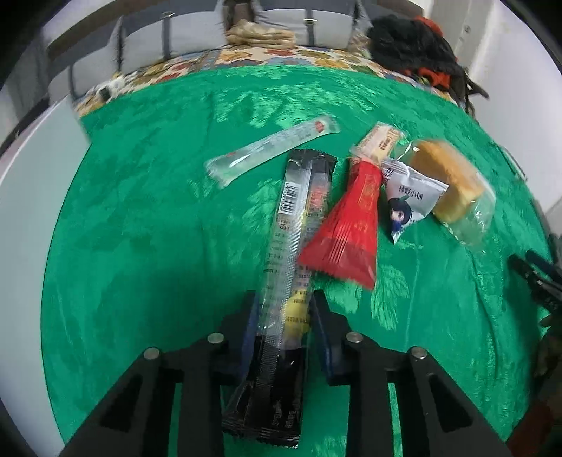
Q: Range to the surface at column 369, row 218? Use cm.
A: Maybe 12.7 centimeters.
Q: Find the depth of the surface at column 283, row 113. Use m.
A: The depth is 0.231 meters.
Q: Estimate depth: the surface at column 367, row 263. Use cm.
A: Somewhere near 11.3 centimeters.
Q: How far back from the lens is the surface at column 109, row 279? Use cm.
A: Close to 12.4 centimeters.
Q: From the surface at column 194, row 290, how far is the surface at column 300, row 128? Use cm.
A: That's roughly 16.8 centimeters.
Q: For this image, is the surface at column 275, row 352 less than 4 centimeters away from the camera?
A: No
